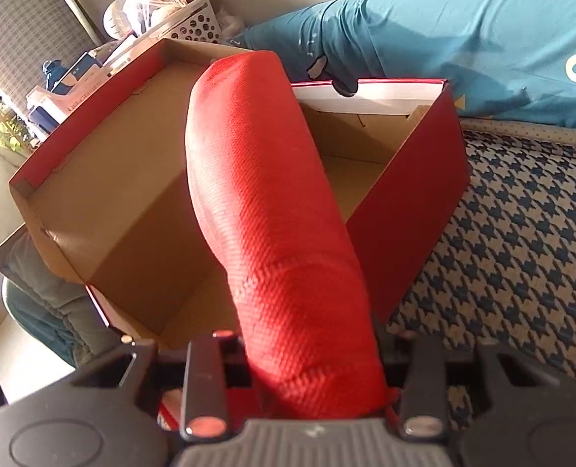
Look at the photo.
At what distance from the camera does the spot at pixel column 566, row 222 appear? Reply in plain English.
Somewhere near 25.5 centimeters.
What depth would a depth sensor at the camera report for the white basket at column 188, row 21? Reply in plain English.
62.0 centimeters, roughly.
How far is the white basket at column 188, row 21 from the spot at pixel column 54, row 177? Reply in plain English.
40.6 centimeters
